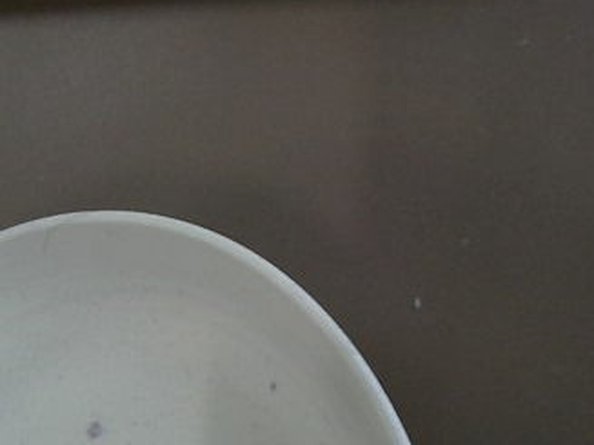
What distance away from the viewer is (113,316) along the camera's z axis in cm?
22.5

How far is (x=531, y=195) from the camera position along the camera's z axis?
208 mm

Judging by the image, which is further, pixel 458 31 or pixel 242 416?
pixel 458 31

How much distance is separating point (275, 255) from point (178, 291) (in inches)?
1.40

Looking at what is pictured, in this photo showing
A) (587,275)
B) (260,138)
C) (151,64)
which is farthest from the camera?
(151,64)

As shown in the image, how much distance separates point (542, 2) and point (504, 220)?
0.197ft

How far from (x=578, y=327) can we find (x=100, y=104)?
6.79 inches

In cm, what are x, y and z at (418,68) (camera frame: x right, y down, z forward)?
(3.4, -4.3, 23.2)

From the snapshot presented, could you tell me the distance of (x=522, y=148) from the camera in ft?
0.70

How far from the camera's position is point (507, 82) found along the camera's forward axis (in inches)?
8.57

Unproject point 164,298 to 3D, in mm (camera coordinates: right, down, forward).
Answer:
(-33, 19, 218)

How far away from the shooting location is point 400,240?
0.733ft

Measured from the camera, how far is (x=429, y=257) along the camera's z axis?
218mm

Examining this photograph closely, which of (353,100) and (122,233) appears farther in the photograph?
(353,100)

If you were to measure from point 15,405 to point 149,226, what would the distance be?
0.07 metres

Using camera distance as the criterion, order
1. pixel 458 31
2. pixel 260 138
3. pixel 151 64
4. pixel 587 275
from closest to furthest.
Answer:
pixel 587 275, pixel 458 31, pixel 260 138, pixel 151 64

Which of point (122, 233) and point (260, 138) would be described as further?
point (260, 138)

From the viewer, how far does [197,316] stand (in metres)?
0.21

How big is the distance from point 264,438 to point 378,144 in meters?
0.09

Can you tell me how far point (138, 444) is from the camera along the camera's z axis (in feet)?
0.72

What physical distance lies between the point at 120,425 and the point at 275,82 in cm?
10.7

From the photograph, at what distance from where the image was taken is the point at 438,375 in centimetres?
21.0

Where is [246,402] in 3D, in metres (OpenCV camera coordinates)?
(-0.012, 0.044, 0.208)
